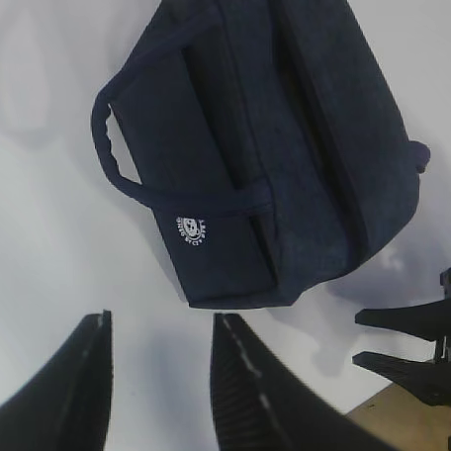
Question: How much approach distance remains between the fingertips and the bag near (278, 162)?
Answer: For the fingertips to be even with the bag, the arm must advance 18.0 centimeters.

Question: Is the gap between the fingertips and the white logo smaller than 53 centimeters?
Answer: Yes

Question: Gripper needs to go left or right to reach the bag?
Answer: For alignment with the bag, the direction of travel is right.

Question: Please report the up or down distance, in the wrist camera image, between the gripper's pointing line and the bag.
Answer: The TCP, moving up or down in the tool frame to center on the bag, needs to go 0.6 centimeters up.

